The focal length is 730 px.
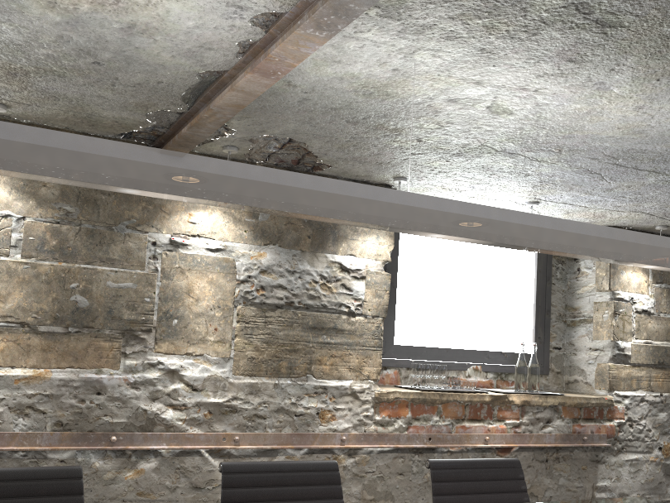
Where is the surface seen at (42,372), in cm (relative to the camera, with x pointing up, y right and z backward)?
(-51, -123, -309)

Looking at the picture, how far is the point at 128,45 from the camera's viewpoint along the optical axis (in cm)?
226

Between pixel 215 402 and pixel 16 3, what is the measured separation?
197 cm

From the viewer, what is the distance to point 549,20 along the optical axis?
6.33ft

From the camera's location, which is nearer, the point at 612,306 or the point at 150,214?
the point at 150,214

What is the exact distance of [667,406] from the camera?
4722 mm

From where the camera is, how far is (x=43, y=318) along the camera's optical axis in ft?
10.2

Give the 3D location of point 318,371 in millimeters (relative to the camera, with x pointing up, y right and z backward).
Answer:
(-598, -85, -3651)

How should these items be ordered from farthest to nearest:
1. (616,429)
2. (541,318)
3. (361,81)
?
1. (541,318)
2. (616,429)
3. (361,81)

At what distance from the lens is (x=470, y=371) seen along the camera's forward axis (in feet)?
14.8

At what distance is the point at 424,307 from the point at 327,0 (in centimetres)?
293

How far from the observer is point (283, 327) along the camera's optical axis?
359 cm

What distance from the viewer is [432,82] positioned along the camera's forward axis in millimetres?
2411

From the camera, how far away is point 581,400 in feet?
14.3

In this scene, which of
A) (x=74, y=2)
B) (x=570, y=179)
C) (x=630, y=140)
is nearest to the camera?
(x=74, y=2)

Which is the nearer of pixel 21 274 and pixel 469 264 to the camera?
pixel 21 274

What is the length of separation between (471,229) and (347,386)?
1670 mm

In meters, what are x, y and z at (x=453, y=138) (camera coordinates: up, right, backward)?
(0.46, 0.49, -3.01)

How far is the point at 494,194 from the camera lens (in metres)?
3.99

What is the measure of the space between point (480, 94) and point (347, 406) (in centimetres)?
183

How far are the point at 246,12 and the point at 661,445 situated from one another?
4014 mm

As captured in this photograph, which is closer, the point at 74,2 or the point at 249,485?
the point at 74,2

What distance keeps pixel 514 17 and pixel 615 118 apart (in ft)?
3.02
